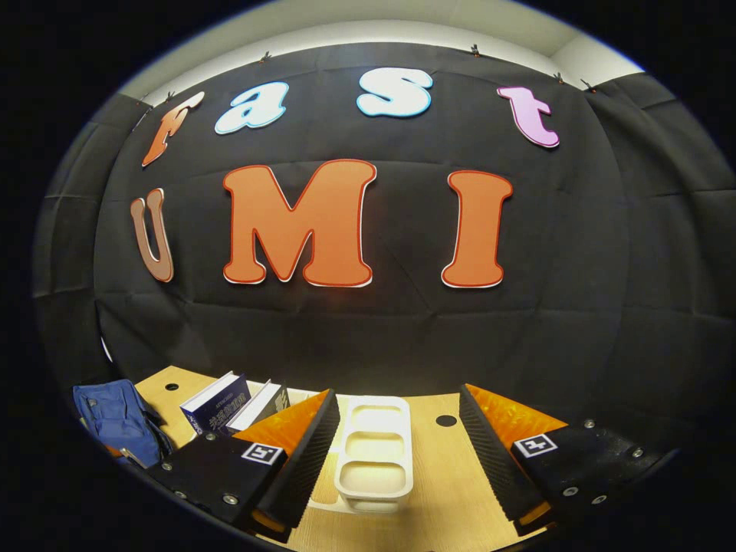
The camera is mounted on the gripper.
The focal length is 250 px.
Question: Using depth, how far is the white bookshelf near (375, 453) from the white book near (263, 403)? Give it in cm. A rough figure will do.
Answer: 17 cm.

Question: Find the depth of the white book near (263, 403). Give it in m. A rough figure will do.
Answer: 0.28 m.

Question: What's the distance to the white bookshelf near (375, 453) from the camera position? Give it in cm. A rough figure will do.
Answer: 25 cm.

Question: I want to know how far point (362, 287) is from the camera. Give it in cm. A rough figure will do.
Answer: 50 cm.

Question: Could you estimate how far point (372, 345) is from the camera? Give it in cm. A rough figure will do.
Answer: 54 cm.

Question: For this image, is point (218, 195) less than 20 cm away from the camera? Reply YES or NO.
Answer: NO.

